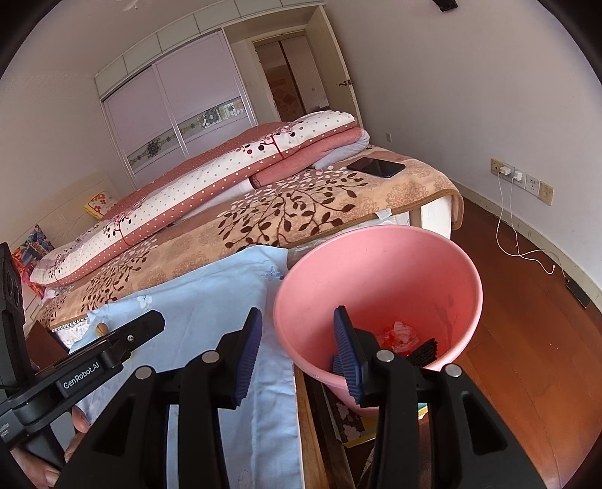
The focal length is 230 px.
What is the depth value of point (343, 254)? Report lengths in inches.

12.6 in

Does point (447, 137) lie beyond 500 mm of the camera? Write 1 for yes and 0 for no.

1

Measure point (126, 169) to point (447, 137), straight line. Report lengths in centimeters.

332.4 cm

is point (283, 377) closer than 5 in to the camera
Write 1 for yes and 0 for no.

0

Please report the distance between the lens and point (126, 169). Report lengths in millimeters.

2189 mm

